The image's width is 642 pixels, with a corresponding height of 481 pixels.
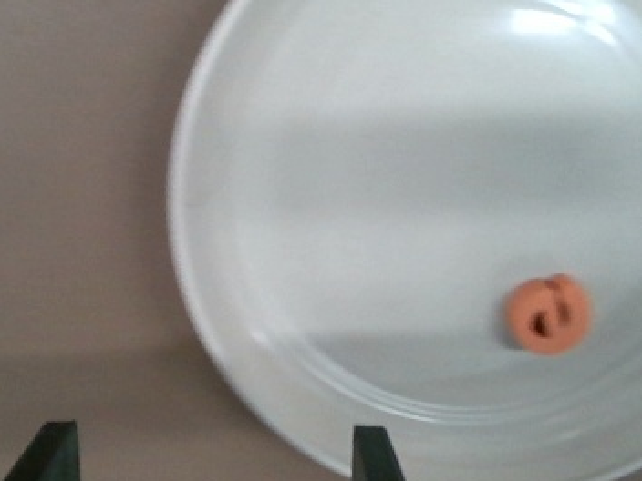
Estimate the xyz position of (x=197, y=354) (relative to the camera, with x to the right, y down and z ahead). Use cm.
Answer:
(-4.2, 3.9, 24.2)

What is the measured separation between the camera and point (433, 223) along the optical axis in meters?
0.23

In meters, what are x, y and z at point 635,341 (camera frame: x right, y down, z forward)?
(0.104, 0.033, 0.245)

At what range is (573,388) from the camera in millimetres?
247

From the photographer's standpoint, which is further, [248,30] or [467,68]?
[467,68]

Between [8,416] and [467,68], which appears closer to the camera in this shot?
[467,68]

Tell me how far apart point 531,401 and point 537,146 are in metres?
0.09

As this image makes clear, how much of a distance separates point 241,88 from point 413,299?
0.296 feet

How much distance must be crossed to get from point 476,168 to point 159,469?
0.15m

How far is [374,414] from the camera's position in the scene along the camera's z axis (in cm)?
24.2

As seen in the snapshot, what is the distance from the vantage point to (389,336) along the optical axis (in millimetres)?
240

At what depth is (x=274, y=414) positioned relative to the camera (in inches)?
8.79

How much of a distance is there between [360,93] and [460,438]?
0.395ft

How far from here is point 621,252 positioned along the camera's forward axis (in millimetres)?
238

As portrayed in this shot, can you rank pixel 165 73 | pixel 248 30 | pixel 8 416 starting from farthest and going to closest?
pixel 8 416
pixel 165 73
pixel 248 30

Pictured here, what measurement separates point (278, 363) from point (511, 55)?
0.12 m

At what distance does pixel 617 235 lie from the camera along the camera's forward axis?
0.24m

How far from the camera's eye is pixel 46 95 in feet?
0.70

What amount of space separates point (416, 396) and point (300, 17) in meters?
0.13

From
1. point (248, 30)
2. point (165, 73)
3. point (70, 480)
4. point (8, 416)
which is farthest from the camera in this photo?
point (8, 416)

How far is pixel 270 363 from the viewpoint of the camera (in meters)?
0.23

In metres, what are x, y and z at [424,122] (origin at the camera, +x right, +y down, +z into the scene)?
(0.032, -0.037, 0.221)
